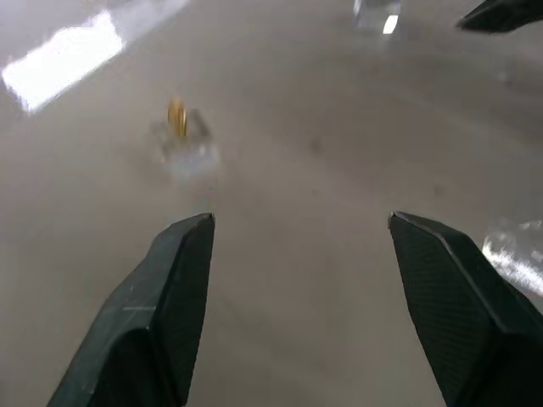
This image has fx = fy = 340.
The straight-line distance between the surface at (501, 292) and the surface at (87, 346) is 7.5 cm.
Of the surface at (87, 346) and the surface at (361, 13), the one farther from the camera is the surface at (361, 13).
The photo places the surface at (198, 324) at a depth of 7.9 cm.
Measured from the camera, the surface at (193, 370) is 7.4 cm away.
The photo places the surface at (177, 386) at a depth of 6.5 cm.
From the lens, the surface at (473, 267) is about 6.6 cm away.
